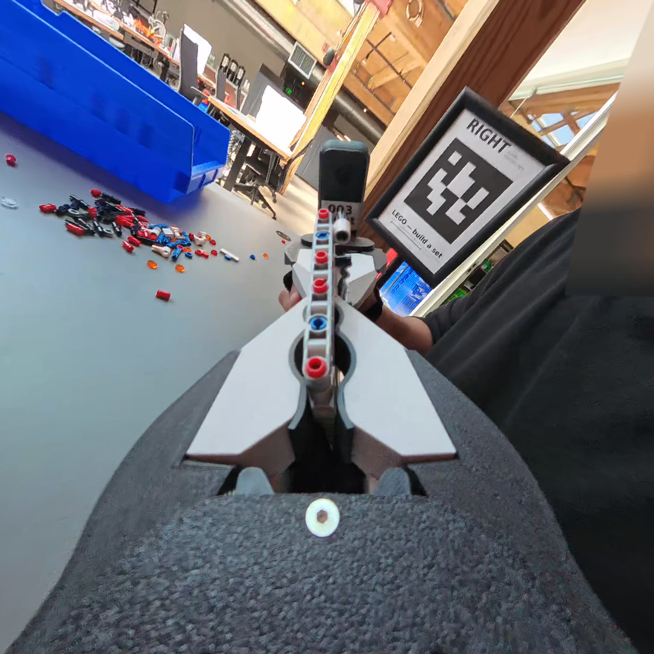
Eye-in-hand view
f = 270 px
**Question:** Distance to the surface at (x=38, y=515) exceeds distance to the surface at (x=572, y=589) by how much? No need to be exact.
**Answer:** Around 0.06 m deeper.

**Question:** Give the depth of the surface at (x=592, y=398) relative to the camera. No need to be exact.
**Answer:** Approximately 0.20 m.

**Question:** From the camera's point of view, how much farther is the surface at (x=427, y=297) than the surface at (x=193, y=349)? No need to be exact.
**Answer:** Estimated 2.20 m.

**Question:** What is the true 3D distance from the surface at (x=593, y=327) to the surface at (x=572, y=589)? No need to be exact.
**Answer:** approx 0.25 m

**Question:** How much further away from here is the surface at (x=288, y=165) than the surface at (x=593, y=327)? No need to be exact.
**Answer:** 2.94 m.

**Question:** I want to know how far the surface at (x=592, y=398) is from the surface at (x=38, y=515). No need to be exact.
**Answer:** 0.31 m

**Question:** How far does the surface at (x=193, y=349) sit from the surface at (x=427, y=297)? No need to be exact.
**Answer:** I get 2.42 m.

